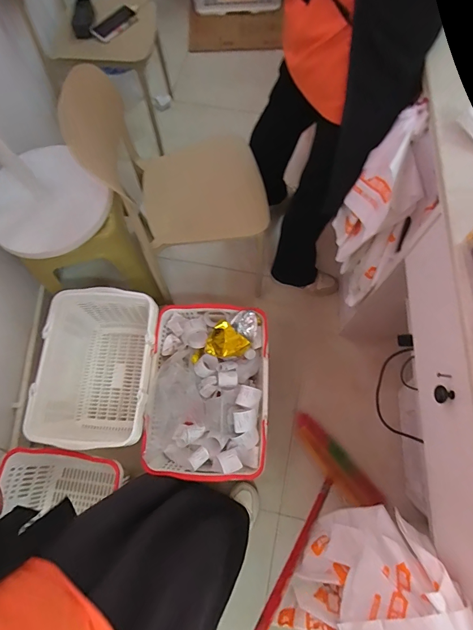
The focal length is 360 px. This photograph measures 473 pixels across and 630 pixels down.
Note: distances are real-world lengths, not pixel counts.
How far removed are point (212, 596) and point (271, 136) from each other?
3.745 ft

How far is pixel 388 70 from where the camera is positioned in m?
0.664

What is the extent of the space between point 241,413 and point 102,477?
0.525 m

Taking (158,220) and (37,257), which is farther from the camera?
(158,220)

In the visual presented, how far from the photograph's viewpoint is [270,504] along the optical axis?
1.099 metres

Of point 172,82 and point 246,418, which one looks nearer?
point 246,418

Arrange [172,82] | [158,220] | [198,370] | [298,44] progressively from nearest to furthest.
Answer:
[298,44], [198,370], [158,220], [172,82]

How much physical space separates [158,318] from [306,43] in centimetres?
73.3

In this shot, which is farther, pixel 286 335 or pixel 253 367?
pixel 286 335

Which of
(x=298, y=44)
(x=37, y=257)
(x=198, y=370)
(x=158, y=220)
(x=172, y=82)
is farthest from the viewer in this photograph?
(x=172, y=82)

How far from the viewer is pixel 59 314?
102.5 centimetres

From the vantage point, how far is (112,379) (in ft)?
3.785

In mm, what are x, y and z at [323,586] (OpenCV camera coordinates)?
(169, 523, 697)

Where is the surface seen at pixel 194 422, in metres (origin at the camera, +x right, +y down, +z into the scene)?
(-0.117, 0.302, 1.018)

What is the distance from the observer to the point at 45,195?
946 millimetres

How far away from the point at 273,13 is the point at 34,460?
1.992 m

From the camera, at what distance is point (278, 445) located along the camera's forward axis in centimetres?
119.2

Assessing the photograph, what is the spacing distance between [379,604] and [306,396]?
712 mm

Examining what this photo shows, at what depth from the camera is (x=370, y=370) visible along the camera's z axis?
1158mm

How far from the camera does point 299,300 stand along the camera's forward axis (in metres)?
1.263

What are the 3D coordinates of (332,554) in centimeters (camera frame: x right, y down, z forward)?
(17.4, 43.3, 65.4)

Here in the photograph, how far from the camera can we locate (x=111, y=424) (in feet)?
3.702

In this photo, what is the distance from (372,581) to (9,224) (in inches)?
41.99
